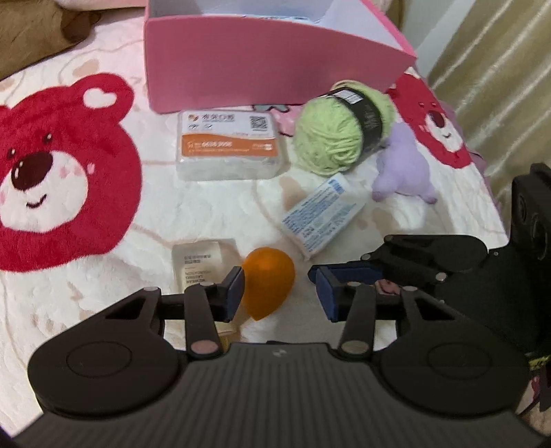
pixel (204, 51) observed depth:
16.7 cm.
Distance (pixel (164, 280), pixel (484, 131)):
84.4 cm.
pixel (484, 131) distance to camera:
54.8 cm.
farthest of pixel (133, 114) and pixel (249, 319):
Pixel (133, 114).
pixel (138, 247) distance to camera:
17.5 cm.
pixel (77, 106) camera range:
18.8 cm.
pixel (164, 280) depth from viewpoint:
17.1 cm.
